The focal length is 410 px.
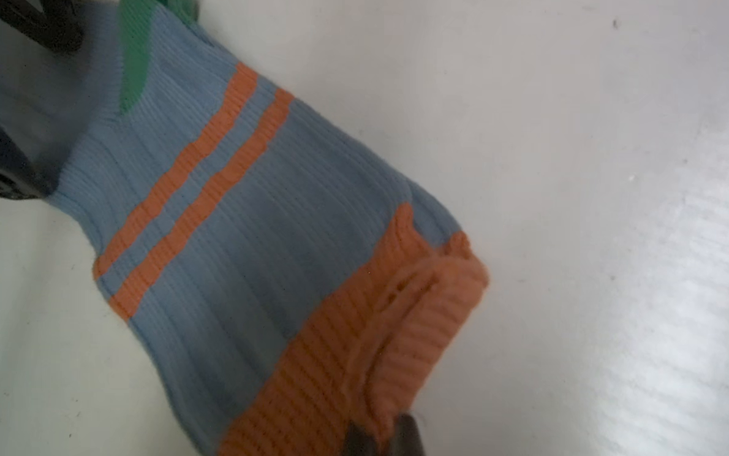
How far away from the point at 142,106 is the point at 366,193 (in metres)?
0.104

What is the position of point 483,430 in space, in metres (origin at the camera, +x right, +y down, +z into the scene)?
(0.036, 0.056, 0.124)

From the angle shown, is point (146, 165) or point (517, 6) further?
point (146, 165)

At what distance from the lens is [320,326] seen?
0.136m

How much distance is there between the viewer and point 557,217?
0.119 meters

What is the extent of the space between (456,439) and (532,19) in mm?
124

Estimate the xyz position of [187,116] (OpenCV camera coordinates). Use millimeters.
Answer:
(-69, -41, 162)

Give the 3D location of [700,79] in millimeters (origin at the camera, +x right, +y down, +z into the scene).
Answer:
(93, -38, 107)

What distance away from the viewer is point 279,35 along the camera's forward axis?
6.09 inches

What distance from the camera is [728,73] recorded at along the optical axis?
105 mm

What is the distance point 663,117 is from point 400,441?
10.7 cm

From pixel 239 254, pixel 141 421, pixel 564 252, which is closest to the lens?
pixel 564 252

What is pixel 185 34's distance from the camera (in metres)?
0.158

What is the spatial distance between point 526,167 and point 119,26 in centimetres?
17.5

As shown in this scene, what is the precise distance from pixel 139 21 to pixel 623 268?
0.632 feet

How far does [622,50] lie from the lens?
0.374 feet

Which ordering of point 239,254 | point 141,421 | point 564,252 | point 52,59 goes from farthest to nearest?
point 52,59
point 141,421
point 239,254
point 564,252

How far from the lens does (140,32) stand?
166mm

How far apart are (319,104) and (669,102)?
0.358 feet

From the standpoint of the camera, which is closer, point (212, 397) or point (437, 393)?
point (437, 393)

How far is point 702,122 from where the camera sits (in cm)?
10.7

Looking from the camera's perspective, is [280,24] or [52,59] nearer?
[280,24]

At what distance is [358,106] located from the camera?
142 millimetres
